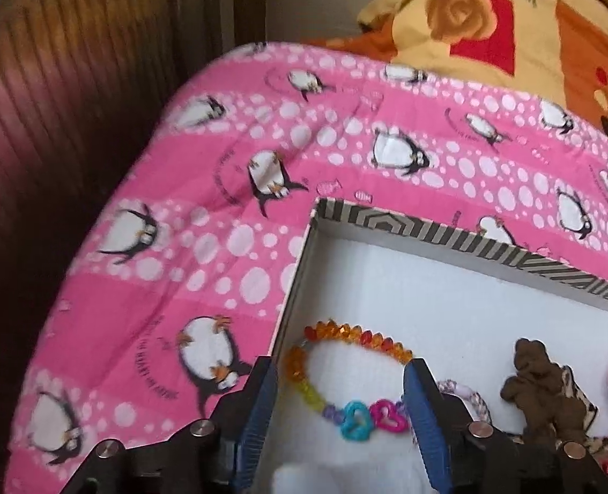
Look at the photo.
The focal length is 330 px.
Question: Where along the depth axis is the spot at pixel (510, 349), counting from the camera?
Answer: About 18.0 cm

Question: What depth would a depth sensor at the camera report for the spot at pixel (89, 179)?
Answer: About 35.0 cm

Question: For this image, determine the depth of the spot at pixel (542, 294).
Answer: About 20.5 cm

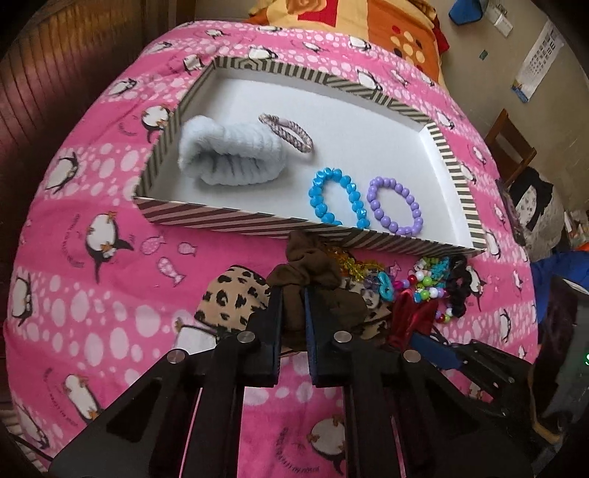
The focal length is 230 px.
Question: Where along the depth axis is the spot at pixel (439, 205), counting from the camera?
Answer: About 23.8 cm

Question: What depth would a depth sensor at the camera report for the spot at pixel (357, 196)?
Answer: About 19.2 cm

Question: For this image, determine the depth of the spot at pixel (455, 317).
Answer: About 18.5 cm

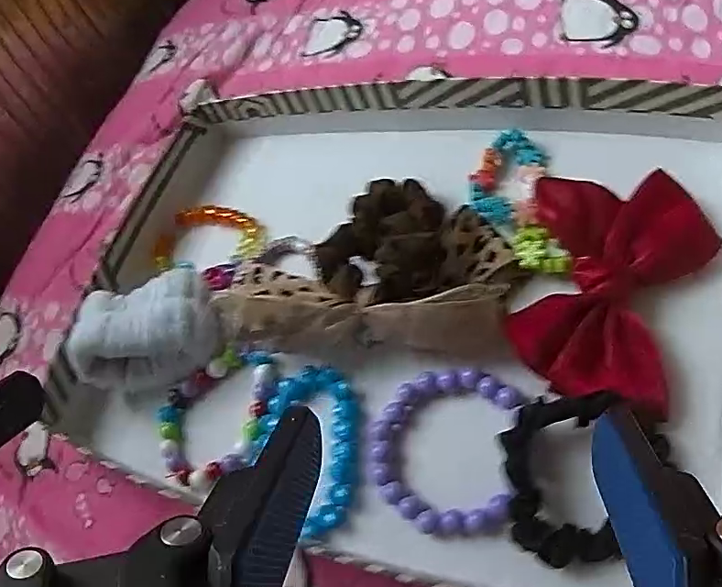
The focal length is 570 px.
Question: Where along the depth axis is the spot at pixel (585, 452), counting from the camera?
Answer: About 19.2 cm

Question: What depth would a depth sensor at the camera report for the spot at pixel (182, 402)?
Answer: About 26.9 cm

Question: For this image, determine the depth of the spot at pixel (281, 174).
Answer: About 33.3 cm

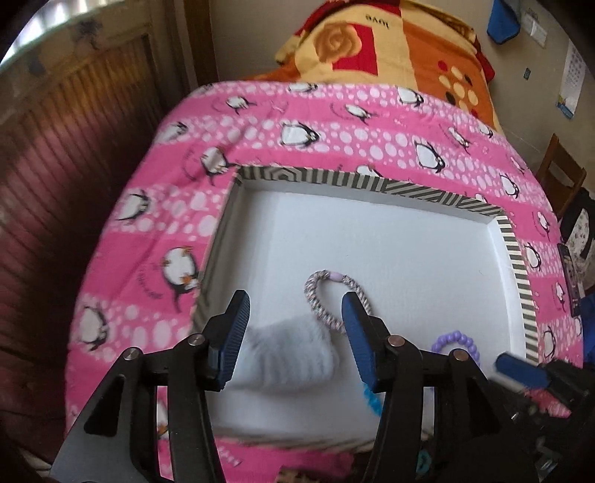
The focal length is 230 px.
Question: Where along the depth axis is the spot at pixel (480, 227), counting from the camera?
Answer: About 22.8 cm

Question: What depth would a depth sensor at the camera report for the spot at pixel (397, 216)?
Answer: About 22.7 cm

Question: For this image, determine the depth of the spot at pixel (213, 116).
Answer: About 29.0 cm

